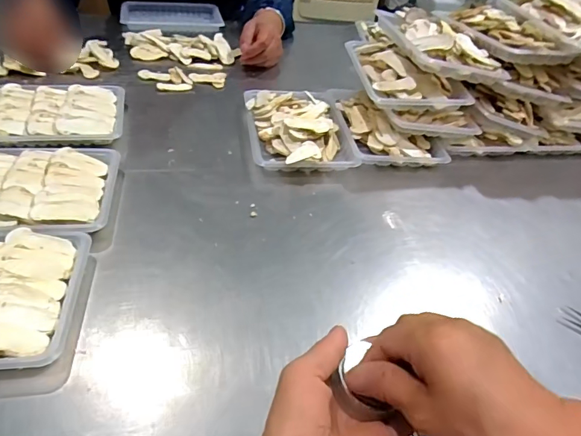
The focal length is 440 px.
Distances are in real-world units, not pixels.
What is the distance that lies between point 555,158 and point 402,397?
0.629 meters

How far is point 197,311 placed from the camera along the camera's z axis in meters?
0.414

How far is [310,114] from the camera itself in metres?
0.633

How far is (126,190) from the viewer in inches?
20.68

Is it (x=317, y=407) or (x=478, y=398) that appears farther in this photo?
(x=317, y=407)

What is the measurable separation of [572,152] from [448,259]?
1.237 ft

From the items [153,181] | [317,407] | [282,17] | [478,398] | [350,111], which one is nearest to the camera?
[478,398]

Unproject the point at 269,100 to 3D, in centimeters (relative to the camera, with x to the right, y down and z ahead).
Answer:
(-3.1, -17.7, 65.8)

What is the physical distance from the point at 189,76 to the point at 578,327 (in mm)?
670

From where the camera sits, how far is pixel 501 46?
600 millimetres

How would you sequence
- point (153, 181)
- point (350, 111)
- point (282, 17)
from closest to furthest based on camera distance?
point (153, 181), point (350, 111), point (282, 17)

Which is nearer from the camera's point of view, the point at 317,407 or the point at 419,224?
the point at 317,407

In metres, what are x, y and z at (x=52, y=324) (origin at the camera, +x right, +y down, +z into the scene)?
(-0.200, 0.090, 0.369)

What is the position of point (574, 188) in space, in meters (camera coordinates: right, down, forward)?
(0.481, -0.050, 0.741)

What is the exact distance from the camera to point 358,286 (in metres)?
0.464

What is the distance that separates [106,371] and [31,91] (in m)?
0.461

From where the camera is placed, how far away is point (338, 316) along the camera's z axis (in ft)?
1.412

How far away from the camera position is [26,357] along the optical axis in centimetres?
34.3

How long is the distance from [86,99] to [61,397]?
429 millimetres

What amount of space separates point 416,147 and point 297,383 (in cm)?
46.0

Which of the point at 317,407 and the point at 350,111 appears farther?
the point at 350,111

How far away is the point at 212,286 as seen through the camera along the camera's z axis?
43.8cm

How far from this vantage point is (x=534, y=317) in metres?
0.459
